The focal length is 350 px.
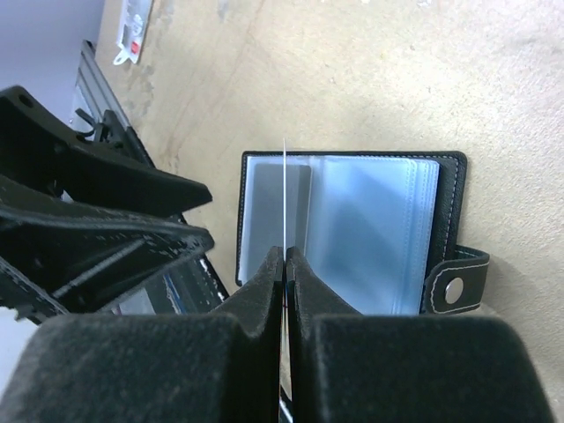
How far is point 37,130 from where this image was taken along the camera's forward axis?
0.595 feet

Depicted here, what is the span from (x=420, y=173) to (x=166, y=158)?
28.9cm

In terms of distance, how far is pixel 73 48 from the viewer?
0.58 meters

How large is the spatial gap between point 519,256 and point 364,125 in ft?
0.32

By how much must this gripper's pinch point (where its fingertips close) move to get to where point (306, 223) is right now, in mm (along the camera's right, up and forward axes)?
(12, 11, 62)

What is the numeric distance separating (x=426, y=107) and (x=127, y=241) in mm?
160

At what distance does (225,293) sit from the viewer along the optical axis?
29.1 centimetres

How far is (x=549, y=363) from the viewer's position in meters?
0.13

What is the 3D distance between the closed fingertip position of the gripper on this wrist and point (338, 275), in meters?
0.06

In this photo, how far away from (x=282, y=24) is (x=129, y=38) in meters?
0.29

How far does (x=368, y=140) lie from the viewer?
189mm

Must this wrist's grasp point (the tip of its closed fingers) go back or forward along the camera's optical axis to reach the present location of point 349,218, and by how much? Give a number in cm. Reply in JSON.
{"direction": "forward", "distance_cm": 3.9}

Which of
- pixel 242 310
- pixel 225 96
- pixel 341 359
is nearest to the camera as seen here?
pixel 341 359

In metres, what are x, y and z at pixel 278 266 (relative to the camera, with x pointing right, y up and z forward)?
(-0.003, -0.017, 0.116)

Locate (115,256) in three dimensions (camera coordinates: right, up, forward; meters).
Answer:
(-0.087, -0.020, 0.173)

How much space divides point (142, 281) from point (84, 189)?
6.9 centimetres

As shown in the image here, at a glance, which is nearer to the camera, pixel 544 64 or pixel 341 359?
pixel 341 359

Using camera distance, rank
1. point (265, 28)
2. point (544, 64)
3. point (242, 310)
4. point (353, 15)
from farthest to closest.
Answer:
1. point (265, 28)
2. point (353, 15)
3. point (544, 64)
4. point (242, 310)

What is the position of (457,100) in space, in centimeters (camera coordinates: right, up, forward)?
(7.7, 5.2, 15.5)

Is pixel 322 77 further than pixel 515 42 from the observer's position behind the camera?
Yes

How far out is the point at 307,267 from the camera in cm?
11.5

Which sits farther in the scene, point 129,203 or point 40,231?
point 129,203

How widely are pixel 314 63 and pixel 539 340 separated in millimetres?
186

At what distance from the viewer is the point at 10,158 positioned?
0.17 meters

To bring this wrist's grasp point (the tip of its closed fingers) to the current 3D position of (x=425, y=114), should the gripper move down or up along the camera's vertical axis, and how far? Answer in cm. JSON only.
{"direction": "up", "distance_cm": 6.5}

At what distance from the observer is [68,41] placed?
0.56 metres

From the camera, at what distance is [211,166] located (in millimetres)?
304
